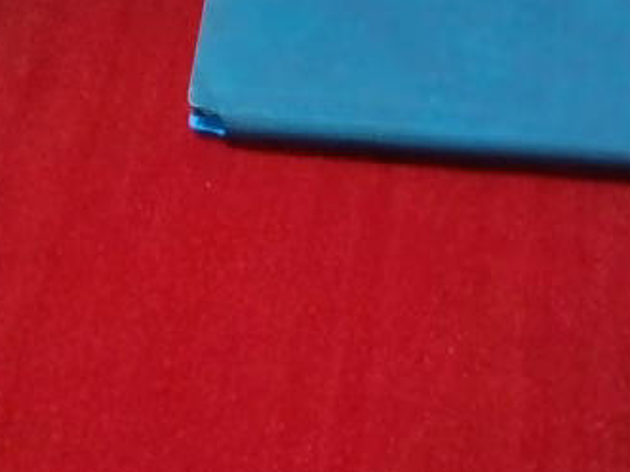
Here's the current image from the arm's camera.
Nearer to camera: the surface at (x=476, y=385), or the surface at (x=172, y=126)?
The surface at (x=476, y=385)
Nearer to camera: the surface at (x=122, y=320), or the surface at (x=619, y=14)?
The surface at (x=122, y=320)
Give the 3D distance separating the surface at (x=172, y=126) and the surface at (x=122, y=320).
9.0 centimeters
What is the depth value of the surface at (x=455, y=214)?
43.7 centimeters
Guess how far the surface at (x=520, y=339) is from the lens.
40.8 centimeters
